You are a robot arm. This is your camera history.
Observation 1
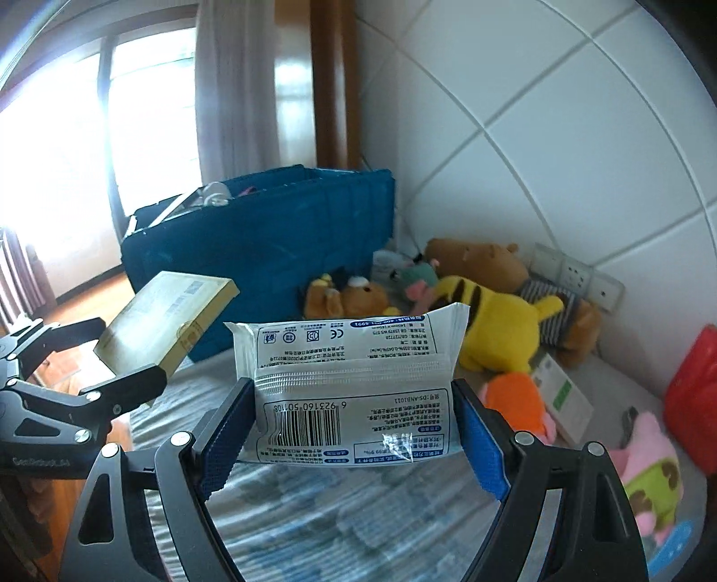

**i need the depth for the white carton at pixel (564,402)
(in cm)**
Depth: 35.3 centimeters.

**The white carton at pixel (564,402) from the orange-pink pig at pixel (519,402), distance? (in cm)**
Just about 14.3 centimeters.

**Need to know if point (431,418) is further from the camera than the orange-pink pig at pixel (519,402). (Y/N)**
N

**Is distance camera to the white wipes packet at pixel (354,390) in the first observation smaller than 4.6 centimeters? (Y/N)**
N

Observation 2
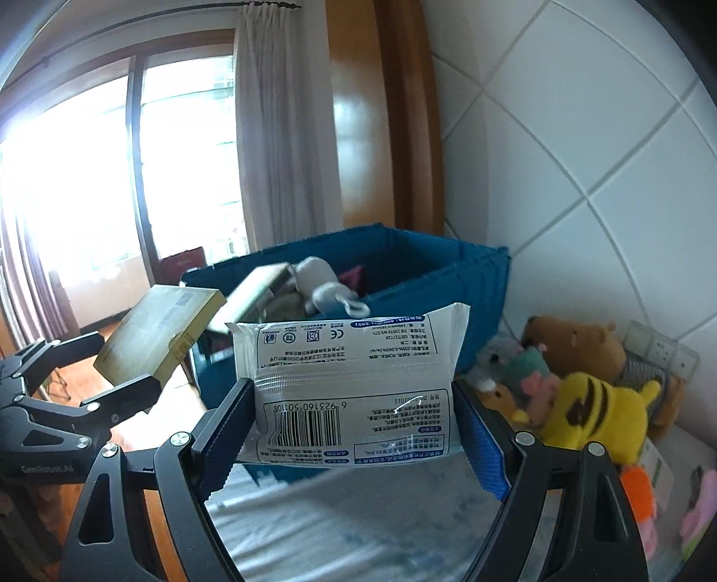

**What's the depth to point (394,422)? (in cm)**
9.7 centimeters from the camera.

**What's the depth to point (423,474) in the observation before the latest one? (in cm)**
32.5 centimeters, roughly.

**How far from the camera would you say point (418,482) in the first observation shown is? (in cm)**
That's 31.5 centimeters.

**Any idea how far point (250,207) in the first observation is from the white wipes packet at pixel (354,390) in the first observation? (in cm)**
Looks like 40.5 centimeters.

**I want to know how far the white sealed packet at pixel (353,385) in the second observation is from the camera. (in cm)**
Its depth is about 10.2 centimeters.

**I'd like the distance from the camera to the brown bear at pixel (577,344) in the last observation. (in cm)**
The depth is 45.8 centimeters.

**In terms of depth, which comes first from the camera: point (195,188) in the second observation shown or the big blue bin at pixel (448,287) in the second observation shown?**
The big blue bin at pixel (448,287) in the second observation shown, by the look of it.

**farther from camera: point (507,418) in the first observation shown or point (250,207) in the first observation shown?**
Point (250,207) in the first observation shown is further.

